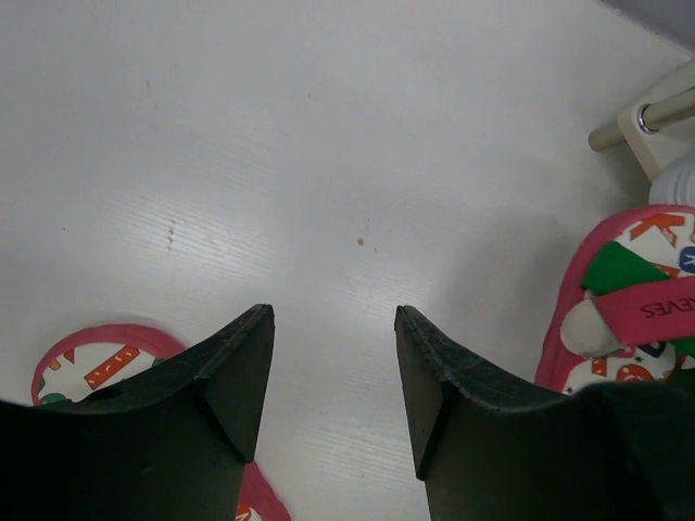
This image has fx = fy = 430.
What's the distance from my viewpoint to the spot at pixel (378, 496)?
From where the picture was taken, the spot at pixel (378, 496) is about 0.393 metres away.
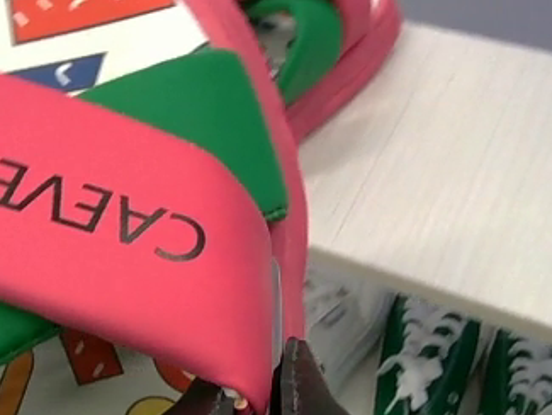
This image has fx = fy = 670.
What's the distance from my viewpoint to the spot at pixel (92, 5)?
From where the picture was taken, the spot at pixel (92, 5) is about 0.157 metres away.
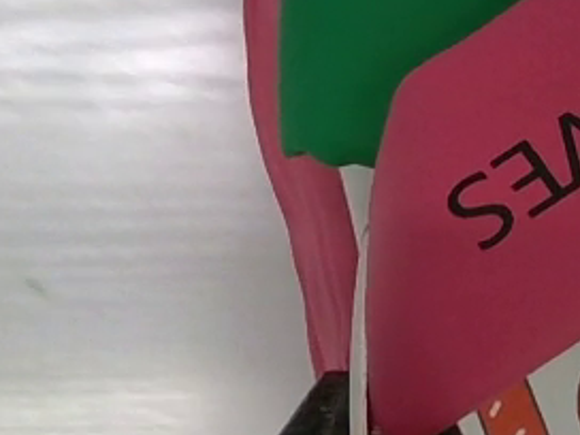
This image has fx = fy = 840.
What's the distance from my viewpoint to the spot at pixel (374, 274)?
From where the picture was taken, the spot at pixel (374, 274) is about 0.108 metres away.
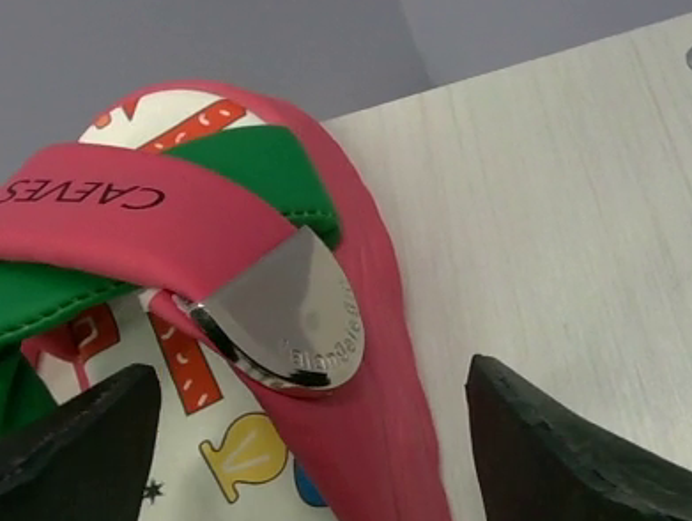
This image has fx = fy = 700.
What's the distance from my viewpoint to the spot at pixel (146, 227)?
From where the picture was taken, the spot at pixel (146, 227) is about 0.158 metres away.
